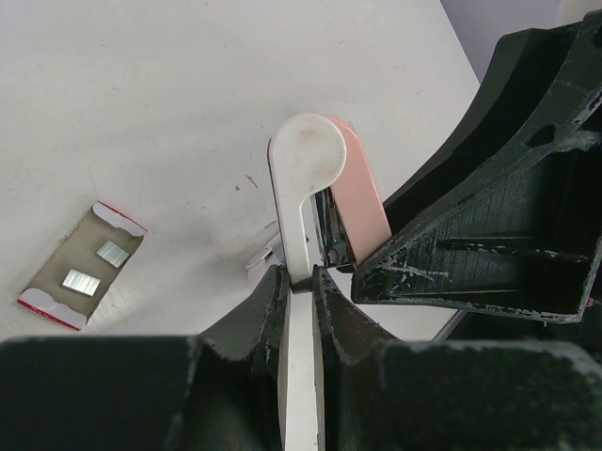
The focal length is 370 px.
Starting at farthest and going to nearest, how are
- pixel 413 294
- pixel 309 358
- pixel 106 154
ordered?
pixel 309 358 > pixel 106 154 > pixel 413 294

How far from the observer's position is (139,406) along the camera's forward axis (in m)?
0.030

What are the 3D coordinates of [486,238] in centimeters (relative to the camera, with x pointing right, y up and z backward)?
(6.5, -0.3, -12.9)

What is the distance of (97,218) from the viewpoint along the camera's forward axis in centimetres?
24.2

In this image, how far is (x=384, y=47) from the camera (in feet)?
1.569

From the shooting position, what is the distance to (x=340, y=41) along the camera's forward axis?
0.432 m

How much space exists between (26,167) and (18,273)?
0.068 metres

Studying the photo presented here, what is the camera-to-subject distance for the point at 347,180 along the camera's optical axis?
134mm

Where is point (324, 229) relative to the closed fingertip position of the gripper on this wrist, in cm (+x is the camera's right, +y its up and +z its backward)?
(0.9, 1.8, 0.3)

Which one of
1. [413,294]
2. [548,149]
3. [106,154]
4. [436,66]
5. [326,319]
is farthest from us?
[436,66]

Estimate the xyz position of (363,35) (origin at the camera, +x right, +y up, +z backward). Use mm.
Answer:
(78, 244, -460)

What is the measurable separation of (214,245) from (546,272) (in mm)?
221

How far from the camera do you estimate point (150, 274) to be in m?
0.258

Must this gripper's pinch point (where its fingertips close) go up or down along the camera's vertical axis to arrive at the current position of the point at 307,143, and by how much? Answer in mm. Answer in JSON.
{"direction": "up", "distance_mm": 47}

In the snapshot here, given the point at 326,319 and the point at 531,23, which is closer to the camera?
the point at 326,319

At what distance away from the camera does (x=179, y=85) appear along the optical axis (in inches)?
11.97

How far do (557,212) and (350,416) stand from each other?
117mm

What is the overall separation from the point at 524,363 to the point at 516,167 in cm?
10.1

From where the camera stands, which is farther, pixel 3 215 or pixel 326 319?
pixel 3 215

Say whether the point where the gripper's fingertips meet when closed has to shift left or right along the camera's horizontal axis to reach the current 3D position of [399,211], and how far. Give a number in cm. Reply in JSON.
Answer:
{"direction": "right", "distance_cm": 4.1}

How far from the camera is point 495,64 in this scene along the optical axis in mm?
153

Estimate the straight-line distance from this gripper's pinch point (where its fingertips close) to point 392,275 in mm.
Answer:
37

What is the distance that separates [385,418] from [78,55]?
320 millimetres

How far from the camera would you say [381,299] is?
133 millimetres

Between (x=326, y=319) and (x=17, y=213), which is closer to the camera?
(x=326, y=319)

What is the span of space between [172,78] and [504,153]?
26.9 centimetres

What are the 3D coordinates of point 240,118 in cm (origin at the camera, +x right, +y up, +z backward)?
(-5.5, 9.9, -33.0)
